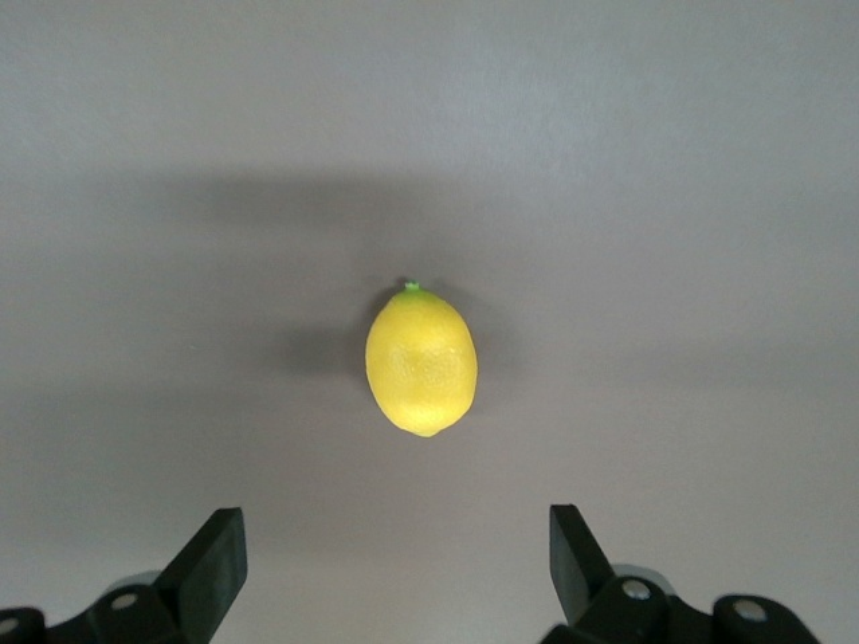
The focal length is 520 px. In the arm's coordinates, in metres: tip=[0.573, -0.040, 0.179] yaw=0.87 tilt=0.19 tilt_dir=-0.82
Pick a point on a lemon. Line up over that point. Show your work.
Lemon: at (422, 361)
Spot straight below the gripper: (415, 369)
Offset right in the image ≈ 0.004 m
Offset up in the image ≈ 0.005 m
Image right, in the arm's axes = (cos(yaw), sin(yaw)) = (cos(0.87), sin(0.87)) = (0.645, 0.764)
Image up, in the arm's axes = (-sin(yaw), cos(yaw)) = (-0.764, 0.645)
Move = offset right * image right + offset up * image up = 0.004 * (0.645, 0.764) + 0.005 * (-0.764, 0.645) = (-0.001, 0.006) m
Goal = tip + move = (0.573, -0.040) + (-0.001, 0.006) = (0.572, -0.034) m
Distance to move = sqrt((-0.001)^2 + 0.006^2) = 0.006 m
Already lined up (within 0.02 m)? 0.006 < 0.02, so yes
